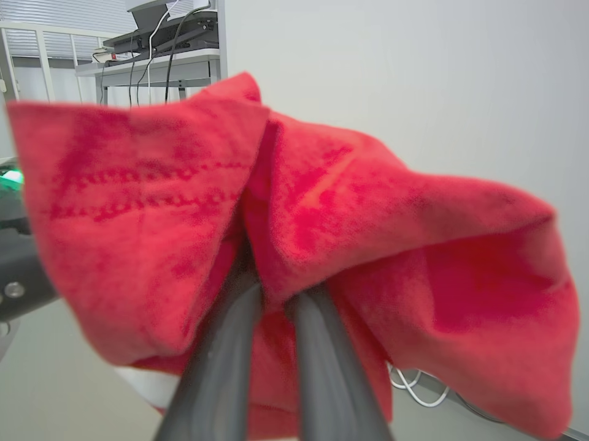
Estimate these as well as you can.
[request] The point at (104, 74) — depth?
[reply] Maybe 125.6cm.
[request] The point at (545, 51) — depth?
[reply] Maybe 42.6cm.
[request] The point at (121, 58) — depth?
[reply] Maybe 116.2cm.
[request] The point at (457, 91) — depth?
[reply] Maybe 50.2cm.
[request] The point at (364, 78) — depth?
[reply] Maybe 57.7cm.
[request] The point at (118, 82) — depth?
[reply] Maybe 125.1cm.
